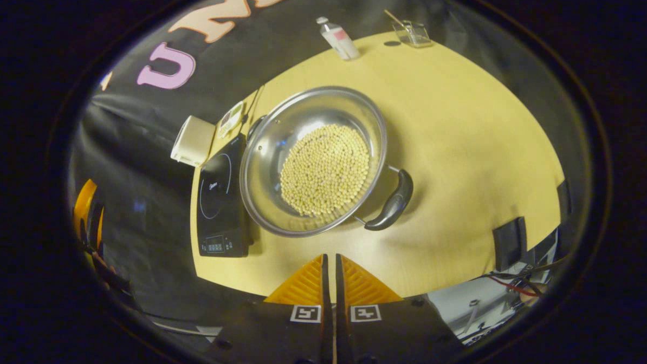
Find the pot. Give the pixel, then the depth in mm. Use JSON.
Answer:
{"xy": [313, 161], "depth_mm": 337}

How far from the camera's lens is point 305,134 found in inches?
13.97

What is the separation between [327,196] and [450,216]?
203 millimetres

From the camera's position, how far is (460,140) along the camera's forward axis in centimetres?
20.6

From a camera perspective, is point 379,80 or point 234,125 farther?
point 234,125

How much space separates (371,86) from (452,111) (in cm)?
18.6

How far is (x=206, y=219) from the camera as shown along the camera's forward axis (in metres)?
0.42

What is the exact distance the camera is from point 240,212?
34.1 centimetres

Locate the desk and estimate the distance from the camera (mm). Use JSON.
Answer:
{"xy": [468, 150], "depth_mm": 196}

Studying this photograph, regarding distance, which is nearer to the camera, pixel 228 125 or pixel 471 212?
pixel 471 212

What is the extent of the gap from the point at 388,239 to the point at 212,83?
0.82 m

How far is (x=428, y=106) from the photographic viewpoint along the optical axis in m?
0.25

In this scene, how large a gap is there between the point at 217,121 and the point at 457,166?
958mm

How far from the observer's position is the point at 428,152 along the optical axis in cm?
23.2

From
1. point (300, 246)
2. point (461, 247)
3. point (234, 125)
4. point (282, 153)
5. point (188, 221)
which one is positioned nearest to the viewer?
point (461, 247)

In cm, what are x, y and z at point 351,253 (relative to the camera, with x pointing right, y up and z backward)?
(4.4, -12.7, -25.0)

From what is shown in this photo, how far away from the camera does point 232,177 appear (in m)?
0.39

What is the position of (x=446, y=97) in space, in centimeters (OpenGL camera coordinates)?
(23.2, 18.7, -23.1)

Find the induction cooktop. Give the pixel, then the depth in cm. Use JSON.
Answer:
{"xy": [220, 199], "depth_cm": 39.8}

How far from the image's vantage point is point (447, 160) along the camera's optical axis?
0.21 meters
